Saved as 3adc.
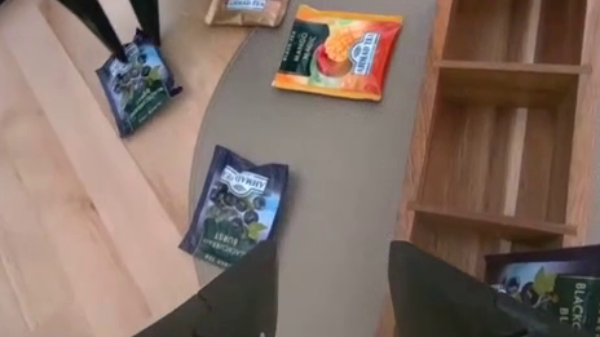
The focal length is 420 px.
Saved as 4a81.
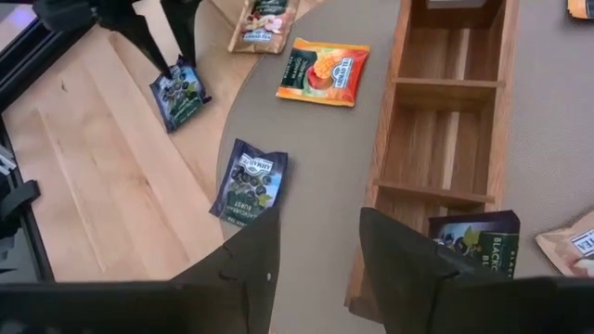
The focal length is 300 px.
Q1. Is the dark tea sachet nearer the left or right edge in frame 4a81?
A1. right

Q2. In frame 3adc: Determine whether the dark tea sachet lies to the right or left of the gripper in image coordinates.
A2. right

